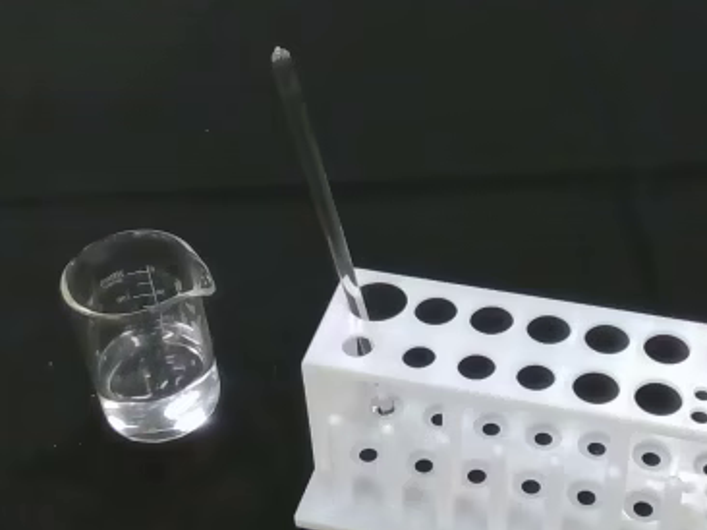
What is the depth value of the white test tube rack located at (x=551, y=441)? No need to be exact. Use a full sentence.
From the viewpoint of this photo, the white test tube rack located at (x=551, y=441) is 55 cm away.
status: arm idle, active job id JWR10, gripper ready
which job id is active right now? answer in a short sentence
the active job id is JWR10.
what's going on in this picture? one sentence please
a glass beaker with some clear liquid sits on a dark surface next to a white test tube rack with a clear rod standing in it.
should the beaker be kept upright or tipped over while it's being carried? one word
upright
